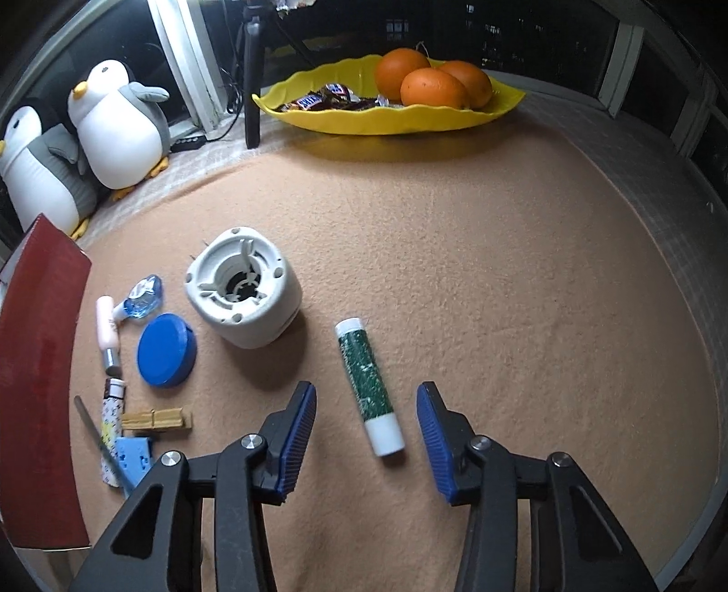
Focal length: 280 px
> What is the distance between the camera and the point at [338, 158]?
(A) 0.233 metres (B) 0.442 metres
A
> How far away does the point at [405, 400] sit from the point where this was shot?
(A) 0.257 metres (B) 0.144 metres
B
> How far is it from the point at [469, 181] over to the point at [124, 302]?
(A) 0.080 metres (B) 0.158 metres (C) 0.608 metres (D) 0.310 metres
D
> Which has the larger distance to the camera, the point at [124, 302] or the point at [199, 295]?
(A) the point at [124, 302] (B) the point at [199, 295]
A
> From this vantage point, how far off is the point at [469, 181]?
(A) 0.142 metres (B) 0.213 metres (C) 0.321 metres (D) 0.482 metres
B
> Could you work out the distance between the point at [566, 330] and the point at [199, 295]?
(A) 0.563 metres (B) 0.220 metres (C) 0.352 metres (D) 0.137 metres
B
